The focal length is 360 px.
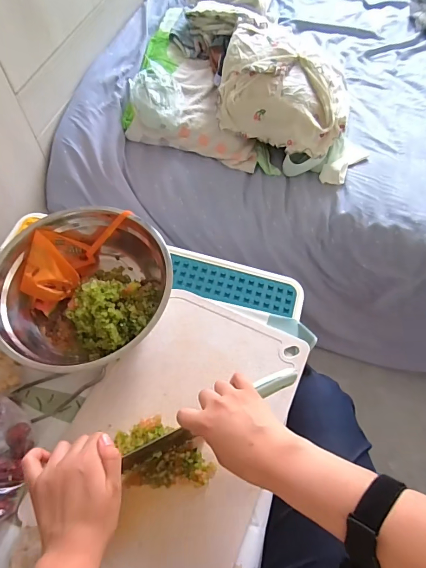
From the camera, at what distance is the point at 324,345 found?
40.46 inches

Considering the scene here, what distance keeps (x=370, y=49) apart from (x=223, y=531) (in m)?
1.263

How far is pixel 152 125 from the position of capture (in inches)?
30.55

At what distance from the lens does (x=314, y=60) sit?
771 millimetres

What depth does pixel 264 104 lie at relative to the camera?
742 mm

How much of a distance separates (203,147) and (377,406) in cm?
85.0

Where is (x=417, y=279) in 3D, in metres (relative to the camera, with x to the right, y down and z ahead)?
(0.455, -0.010, 0.804)

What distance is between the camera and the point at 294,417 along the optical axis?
50.1 cm

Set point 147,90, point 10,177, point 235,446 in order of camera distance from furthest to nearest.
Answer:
point 147,90 > point 10,177 > point 235,446

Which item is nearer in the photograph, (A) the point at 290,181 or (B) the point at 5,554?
(B) the point at 5,554

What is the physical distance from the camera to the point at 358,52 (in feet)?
3.515

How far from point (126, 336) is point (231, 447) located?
0.228 meters

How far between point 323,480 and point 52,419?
352 millimetres

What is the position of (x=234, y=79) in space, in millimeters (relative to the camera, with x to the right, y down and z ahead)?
(43, -420, 743)

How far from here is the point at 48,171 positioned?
779mm

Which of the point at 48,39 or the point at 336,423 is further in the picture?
the point at 48,39

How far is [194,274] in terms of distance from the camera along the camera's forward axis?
1.947 feet

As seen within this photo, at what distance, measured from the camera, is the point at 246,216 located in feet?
2.610

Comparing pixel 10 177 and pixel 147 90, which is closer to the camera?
pixel 10 177

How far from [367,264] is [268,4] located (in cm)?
90.9

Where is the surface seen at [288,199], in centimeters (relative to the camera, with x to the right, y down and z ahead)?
(16.6, -18.4, 79.0)

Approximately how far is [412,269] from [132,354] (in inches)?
24.72

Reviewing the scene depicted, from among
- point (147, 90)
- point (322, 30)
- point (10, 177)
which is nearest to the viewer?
point (10, 177)
